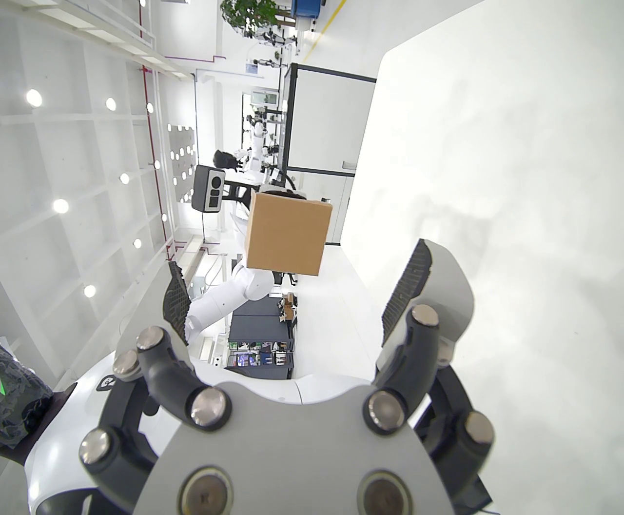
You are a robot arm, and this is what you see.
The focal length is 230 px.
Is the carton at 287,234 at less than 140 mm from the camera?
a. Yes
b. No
b.
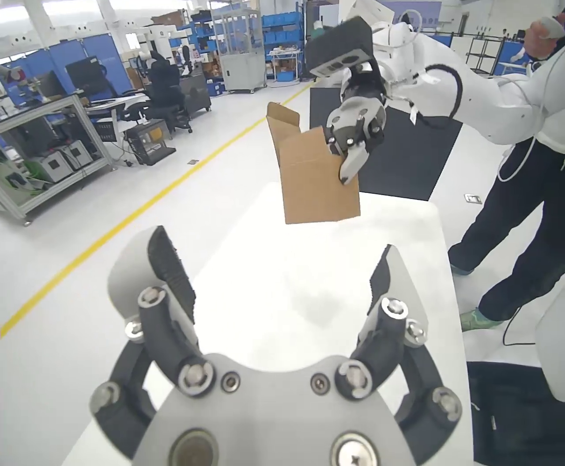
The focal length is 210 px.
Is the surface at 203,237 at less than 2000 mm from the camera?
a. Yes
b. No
a.
